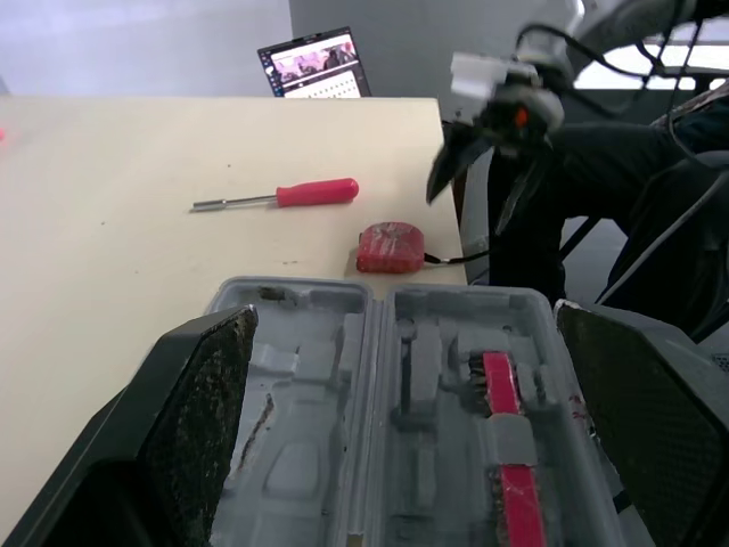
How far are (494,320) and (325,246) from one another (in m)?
0.164

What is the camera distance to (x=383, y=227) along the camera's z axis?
1.329ft

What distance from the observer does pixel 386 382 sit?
0.269m

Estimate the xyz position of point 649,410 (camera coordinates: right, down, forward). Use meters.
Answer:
(0.044, 0.021, 0.070)

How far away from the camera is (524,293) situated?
321 millimetres

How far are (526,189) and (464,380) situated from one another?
19.1 cm

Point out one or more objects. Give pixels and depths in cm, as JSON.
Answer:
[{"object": "laptop", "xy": [309, 63], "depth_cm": 95.5}]

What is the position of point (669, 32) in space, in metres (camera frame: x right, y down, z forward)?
(0.250, -0.203, 0.370)

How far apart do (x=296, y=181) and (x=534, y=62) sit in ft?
0.862

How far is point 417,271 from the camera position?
1.228 feet

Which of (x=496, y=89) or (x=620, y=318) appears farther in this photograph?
(x=496, y=89)

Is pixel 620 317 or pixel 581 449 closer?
pixel 620 317

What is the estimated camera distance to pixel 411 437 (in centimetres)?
24.9

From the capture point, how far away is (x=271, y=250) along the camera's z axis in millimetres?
401

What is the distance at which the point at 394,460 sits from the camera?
0.239 metres

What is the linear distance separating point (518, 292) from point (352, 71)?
2.808 feet

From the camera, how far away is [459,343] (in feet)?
0.965
